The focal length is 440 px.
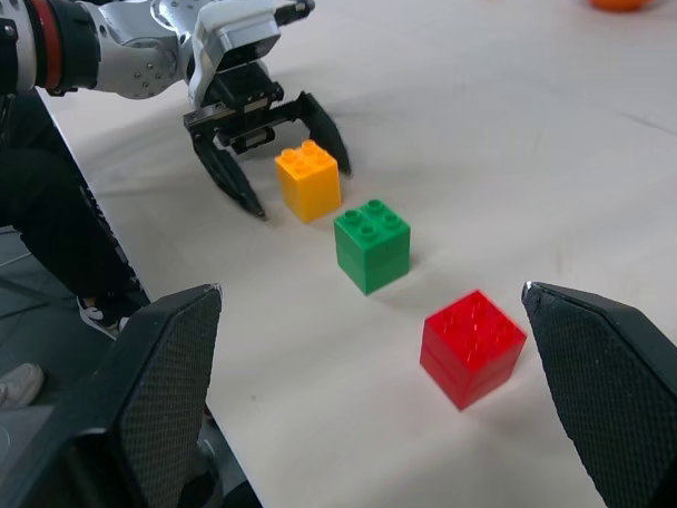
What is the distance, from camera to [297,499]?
17.3 centimetres

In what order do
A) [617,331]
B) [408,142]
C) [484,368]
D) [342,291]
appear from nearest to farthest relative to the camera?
[617,331]
[484,368]
[342,291]
[408,142]

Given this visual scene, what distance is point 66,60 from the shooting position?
283 millimetres

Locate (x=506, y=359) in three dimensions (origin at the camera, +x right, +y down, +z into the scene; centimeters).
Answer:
(6.8, 4.3, 18.0)

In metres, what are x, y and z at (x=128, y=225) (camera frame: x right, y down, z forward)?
(-0.148, -0.020, 0.306)

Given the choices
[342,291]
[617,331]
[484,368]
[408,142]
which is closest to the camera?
[617,331]

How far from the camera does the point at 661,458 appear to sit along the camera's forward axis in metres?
0.063

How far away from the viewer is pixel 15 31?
259 mm

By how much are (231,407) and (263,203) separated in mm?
149

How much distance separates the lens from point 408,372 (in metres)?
0.207

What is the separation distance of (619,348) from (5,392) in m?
1.283

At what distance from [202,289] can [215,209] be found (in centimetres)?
22.9

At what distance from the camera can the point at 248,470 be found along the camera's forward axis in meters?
0.182

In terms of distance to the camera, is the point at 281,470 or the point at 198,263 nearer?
the point at 281,470

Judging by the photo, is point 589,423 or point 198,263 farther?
point 198,263

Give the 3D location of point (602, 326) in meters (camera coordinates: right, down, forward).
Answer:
(0.045, 0.012, 0.075)

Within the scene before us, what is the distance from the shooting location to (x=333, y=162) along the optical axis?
0.281 m

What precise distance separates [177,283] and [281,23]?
18.0cm

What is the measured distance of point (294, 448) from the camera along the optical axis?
18.7 cm

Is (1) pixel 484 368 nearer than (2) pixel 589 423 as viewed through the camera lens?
No

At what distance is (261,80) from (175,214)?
11.2 cm

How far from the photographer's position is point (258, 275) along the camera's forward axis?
0.858 feet

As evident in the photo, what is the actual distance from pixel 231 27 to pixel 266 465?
0.771 ft
